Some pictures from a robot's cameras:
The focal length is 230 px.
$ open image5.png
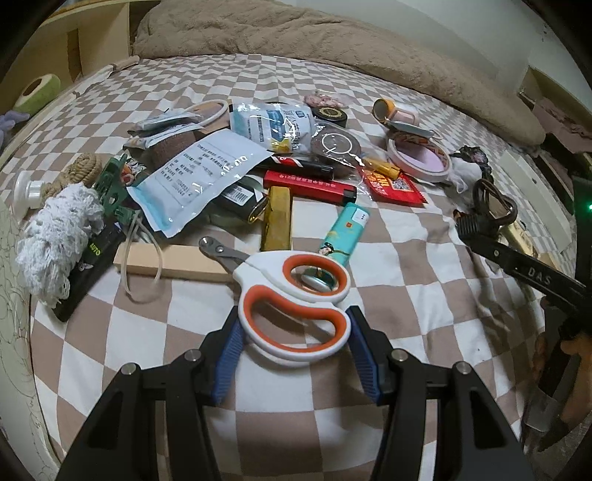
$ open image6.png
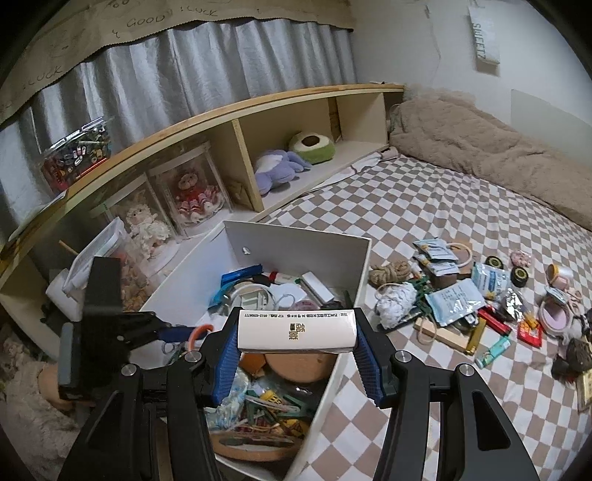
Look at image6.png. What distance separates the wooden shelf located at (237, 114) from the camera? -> 16.7 inches
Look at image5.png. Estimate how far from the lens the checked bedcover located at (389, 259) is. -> 6.3 inches
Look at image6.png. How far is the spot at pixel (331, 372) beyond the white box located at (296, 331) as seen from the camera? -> 5.3 inches
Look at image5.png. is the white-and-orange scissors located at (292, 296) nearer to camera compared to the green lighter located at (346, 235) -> yes
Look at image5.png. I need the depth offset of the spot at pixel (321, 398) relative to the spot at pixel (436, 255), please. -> -2.6 inches
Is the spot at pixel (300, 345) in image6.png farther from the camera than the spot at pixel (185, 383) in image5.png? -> yes
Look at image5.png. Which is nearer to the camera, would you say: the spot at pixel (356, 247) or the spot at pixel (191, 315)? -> the spot at pixel (191, 315)
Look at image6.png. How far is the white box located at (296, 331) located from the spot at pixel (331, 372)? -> 6.7 inches
